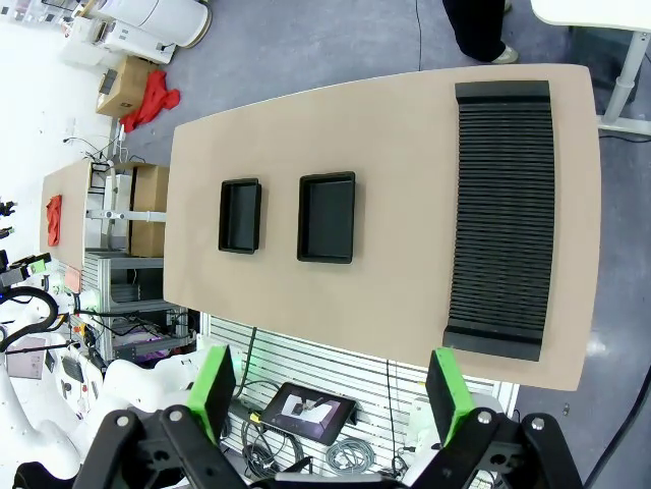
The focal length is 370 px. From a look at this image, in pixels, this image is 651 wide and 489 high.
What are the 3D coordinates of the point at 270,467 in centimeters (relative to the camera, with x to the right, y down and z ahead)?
(-18.4, 71.2, 106.7)

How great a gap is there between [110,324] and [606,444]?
264.1 cm

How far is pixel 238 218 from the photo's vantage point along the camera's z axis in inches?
37.42

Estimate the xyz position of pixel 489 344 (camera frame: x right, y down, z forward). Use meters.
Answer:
(0.283, 0.156, 0.570)

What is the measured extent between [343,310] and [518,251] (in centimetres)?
38.4

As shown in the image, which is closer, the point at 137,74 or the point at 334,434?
the point at 334,434

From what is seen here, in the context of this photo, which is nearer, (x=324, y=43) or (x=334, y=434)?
(x=334, y=434)

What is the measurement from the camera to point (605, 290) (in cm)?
114.0

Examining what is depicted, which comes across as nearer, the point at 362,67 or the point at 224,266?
the point at 224,266

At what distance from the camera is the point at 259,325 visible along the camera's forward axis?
91.2 centimetres

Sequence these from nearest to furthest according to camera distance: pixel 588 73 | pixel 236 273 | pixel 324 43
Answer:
pixel 588 73
pixel 236 273
pixel 324 43

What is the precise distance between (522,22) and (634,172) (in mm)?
837

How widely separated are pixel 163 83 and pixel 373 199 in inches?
109.71

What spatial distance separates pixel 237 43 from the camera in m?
2.215

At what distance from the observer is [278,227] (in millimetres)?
878

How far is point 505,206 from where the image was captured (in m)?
0.575

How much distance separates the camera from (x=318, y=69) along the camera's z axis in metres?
1.842

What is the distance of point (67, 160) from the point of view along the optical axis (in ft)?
9.235

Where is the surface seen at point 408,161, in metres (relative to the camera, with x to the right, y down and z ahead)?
(0.166, -0.184, 0.697)

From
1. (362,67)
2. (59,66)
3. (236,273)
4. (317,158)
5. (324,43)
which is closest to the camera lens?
(317,158)

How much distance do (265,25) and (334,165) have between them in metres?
1.880

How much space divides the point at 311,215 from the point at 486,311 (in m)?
0.432

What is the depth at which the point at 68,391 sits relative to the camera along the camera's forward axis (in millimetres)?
2134
